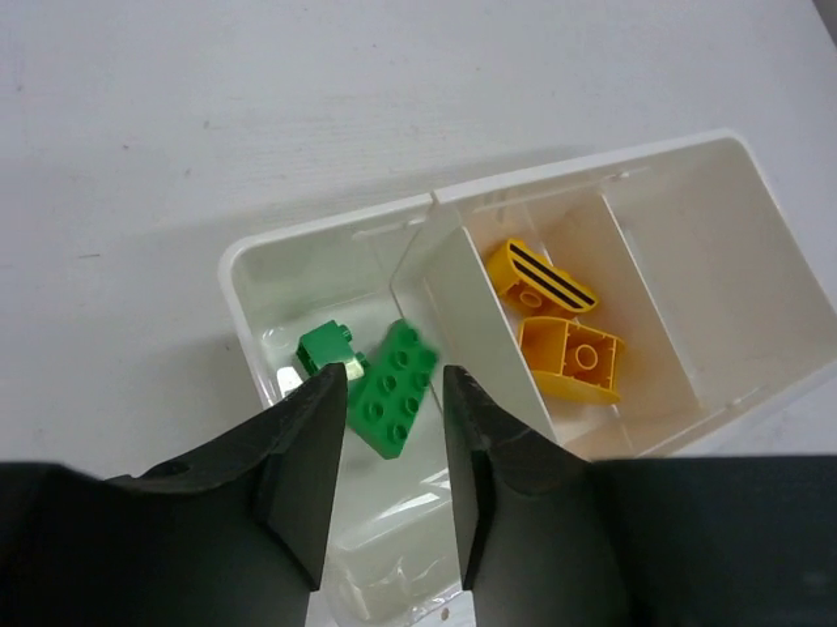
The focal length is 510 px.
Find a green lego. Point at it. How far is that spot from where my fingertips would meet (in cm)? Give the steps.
Where the fingertips would meet: at (401, 376), depth ≈ 14.9 cm
Green lego: at (385, 399), depth ≈ 23.3 cm
Ahead = object depth - fingertip depth = 23.3 - 14.9 = 8.4 cm
Right of the fingertips ≈ -1.1 cm
Down from the fingertips ≈ 1.9 cm
Straight-line distance = sqrt(ahead^2 + right^2 + down^2) = sqrt(8.4^2 + (-1.1)^2 + 1.9^2) = 8.7 cm
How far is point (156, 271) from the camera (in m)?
0.258
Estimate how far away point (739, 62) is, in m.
0.464
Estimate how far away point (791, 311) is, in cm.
28.1
